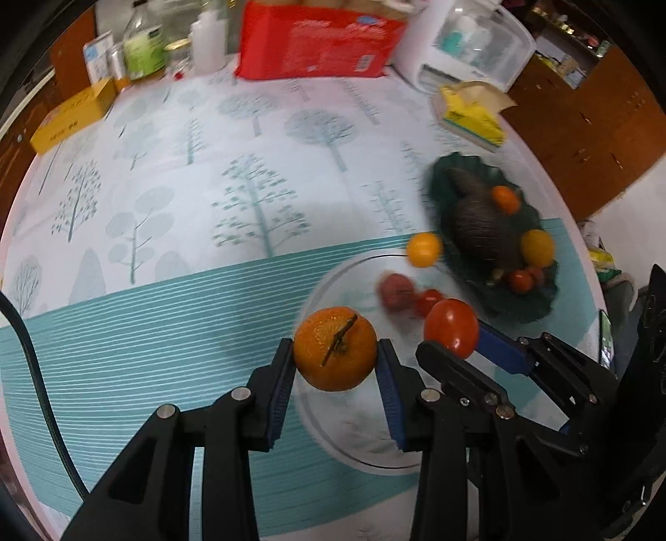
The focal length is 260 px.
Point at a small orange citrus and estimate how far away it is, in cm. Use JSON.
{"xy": [336, 327], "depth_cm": 10.3}
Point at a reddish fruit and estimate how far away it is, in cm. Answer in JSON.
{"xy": [452, 323], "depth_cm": 12.7}
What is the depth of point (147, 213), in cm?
19.5
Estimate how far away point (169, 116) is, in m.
0.245
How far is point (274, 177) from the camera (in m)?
0.237
